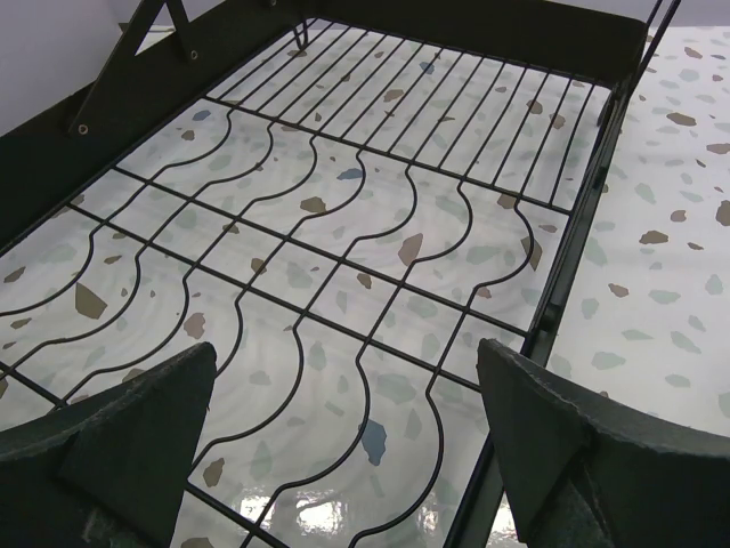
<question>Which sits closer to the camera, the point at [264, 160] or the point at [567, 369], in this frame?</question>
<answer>The point at [567, 369].</answer>
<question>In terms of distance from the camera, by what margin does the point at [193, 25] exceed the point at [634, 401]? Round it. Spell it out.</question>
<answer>Three inches.</answer>
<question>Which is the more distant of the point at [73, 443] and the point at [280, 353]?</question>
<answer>The point at [280, 353].</answer>
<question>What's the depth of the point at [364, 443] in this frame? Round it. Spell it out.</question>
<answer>Eight inches.</answer>
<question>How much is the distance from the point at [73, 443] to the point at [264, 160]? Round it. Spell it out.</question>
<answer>Eleven inches.</answer>
